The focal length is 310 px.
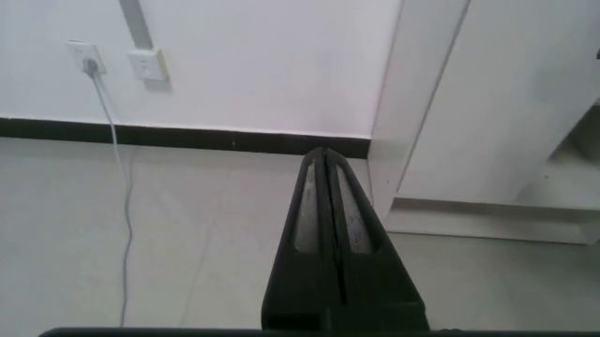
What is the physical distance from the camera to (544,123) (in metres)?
0.504

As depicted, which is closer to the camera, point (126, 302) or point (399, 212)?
point (126, 302)

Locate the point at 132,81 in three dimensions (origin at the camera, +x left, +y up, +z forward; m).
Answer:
(0.422, 0.230, 0.778)

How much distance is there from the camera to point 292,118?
835 millimetres

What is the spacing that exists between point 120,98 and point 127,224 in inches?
13.30

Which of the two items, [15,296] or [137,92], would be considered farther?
[137,92]

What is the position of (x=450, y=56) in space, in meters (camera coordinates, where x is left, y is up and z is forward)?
(-0.222, 0.166, 0.434)

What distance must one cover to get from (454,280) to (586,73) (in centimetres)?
46.9

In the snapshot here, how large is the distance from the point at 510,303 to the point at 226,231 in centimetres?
66.2

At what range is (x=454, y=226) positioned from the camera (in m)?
0.765

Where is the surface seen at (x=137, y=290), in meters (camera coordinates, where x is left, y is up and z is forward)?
(0.341, -0.256, 0.646)

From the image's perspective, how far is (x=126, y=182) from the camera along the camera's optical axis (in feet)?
2.700

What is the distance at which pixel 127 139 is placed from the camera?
2.914 feet

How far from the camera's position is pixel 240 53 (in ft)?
2.364

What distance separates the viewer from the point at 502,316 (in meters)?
0.634

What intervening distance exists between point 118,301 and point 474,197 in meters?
0.789

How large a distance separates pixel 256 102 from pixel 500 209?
2.283 feet

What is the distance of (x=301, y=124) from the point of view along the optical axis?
84.9 centimetres

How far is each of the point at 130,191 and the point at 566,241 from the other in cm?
114.2

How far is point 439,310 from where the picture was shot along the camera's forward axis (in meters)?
0.640

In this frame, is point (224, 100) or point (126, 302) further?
point (224, 100)
